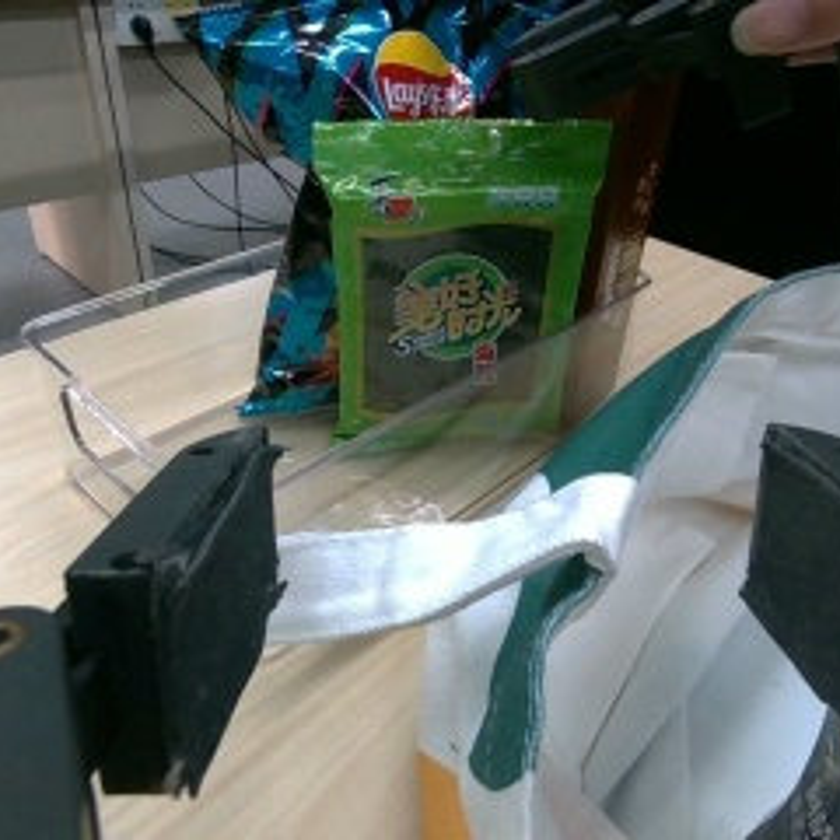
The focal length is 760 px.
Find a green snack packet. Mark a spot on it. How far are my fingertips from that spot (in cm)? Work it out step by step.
Where the fingertips would meet: pixel (519, 471), depth: about 11.4 cm
Green snack packet: pixel (463, 194), depth: about 29.7 cm
Forward = object depth - fingertip depth = 29.7 - 11.4 = 18.3 cm
Right of the fingertips: about -0.6 cm
Down from the fingertips: about -9.6 cm
Distance = sqrt(forward^2 + right^2 + down^2) = sqrt(18.3^2 + (-0.6)^2 + (-9.6)^2) = 20.7 cm
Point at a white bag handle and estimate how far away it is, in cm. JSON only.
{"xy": [379, 579], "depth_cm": 16.7}
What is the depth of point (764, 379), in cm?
27.7
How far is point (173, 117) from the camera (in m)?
1.537
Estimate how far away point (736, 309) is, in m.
0.205
